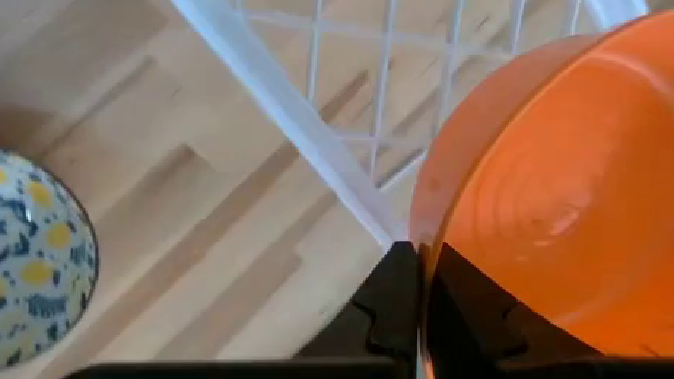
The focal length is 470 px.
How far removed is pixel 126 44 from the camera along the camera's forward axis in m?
0.272

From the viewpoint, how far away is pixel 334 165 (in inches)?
6.34

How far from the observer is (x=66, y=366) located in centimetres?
31.7

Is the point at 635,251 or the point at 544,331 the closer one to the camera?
the point at 544,331

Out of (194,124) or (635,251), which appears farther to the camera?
(194,124)

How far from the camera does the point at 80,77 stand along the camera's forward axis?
27.1cm

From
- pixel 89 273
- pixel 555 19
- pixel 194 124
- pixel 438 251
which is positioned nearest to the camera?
pixel 438 251

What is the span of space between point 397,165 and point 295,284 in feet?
0.365

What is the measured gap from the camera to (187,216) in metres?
0.308

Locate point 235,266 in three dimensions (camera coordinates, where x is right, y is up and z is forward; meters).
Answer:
(-0.067, -0.051, 0.325)

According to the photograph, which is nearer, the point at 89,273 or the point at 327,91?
the point at 89,273

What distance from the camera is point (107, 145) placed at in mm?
284

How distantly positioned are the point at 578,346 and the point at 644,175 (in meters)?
0.100

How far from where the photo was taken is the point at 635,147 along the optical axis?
0.131m

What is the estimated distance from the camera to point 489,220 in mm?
132

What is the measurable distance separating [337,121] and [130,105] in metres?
0.123

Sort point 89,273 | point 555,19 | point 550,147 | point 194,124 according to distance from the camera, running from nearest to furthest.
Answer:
point 550,147, point 89,273, point 194,124, point 555,19

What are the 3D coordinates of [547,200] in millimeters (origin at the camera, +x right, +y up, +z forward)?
(62, -3, 134)

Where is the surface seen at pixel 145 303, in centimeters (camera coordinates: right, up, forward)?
(-12.2, -7.4, 31.8)

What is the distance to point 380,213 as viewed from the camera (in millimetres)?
171

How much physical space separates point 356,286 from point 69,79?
0.736ft

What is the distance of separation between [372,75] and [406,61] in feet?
0.082

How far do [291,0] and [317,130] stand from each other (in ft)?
0.523
